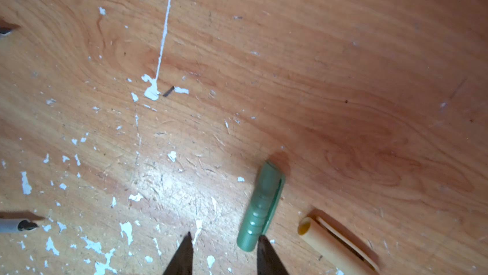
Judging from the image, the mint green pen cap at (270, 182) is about 0.06 m long.
